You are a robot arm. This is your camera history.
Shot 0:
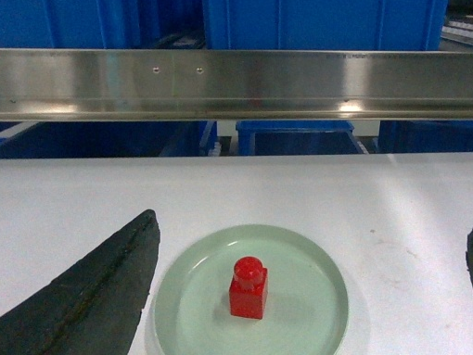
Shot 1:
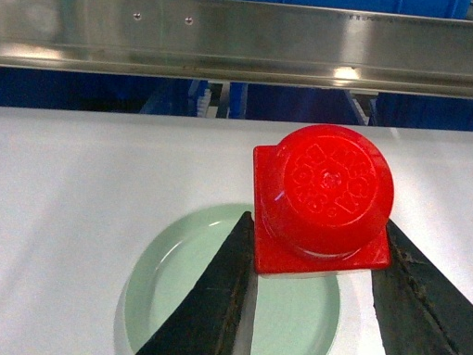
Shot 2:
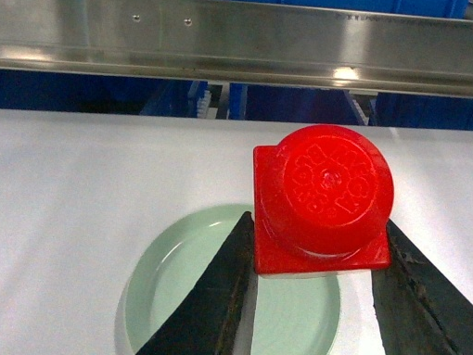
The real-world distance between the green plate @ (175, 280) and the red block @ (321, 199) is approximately 29.8 centimetres.
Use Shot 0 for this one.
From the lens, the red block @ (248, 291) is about 32.7 centimetres away.
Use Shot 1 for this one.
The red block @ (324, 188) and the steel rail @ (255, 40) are 37.2 centimetres apart.
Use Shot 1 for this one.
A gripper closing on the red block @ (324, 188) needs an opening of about 3.2 centimetres.
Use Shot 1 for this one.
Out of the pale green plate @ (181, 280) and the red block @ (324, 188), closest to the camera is the red block.
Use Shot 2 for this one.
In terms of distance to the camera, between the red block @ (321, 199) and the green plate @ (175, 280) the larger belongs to the green plate.
